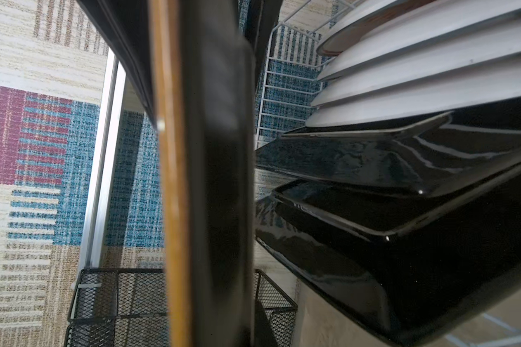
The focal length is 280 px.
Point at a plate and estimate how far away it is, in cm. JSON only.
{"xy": [518, 76], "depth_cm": 13.8}
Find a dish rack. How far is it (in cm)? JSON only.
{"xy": [287, 90], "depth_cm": 53.5}
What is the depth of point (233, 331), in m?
0.061
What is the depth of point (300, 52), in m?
0.542
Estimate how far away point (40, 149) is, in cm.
42.3
